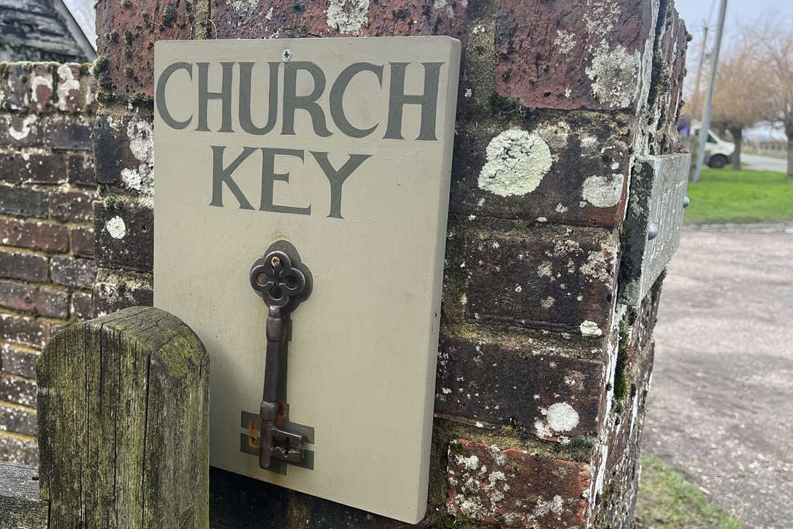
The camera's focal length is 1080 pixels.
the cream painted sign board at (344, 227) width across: 21.2 cm
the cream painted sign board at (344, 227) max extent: 34.1 cm
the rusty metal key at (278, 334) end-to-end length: 16.2 cm
